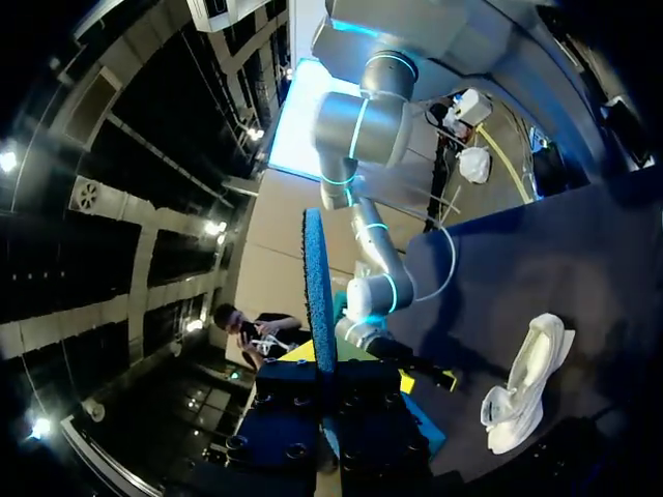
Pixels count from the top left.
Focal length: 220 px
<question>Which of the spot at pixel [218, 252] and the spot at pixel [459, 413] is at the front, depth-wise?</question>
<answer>the spot at pixel [459, 413]</answer>
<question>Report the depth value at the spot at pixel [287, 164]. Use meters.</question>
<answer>1.88 m</answer>
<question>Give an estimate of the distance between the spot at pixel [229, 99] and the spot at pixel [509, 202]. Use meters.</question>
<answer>5.62 m</answer>
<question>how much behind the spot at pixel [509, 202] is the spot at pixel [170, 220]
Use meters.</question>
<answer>2.62 m</answer>
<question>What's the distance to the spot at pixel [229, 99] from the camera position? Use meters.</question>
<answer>3.85 m</answer>
